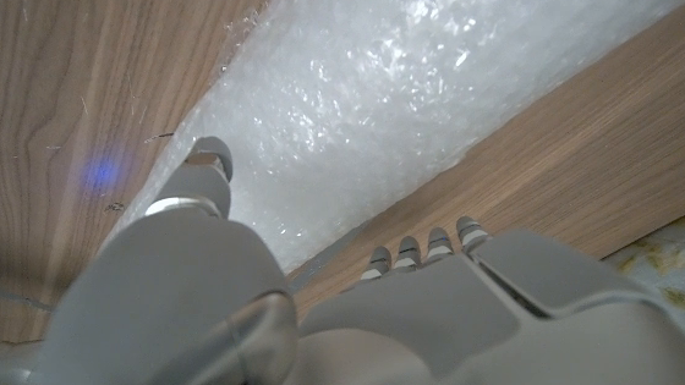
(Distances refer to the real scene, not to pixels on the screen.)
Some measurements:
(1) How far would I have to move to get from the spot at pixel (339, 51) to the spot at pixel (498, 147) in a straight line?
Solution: As the crow flies, the spot at pixel (339, 51) to the spot at pixel (498, 147) is 8.0 inches.
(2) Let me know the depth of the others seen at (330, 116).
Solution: From where the picture was taken, the others seen at (330, 116) are about 4.6 inches away.
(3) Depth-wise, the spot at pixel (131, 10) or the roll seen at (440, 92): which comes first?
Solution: Of the spot at pixel (131, 10) and the roll seen at (440, 92), the shallower in depth is the roll seen at (440, 92).
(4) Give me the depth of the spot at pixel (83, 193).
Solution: The distance between the lens and the spot at pixel (83, 193) is 11.5 inches.
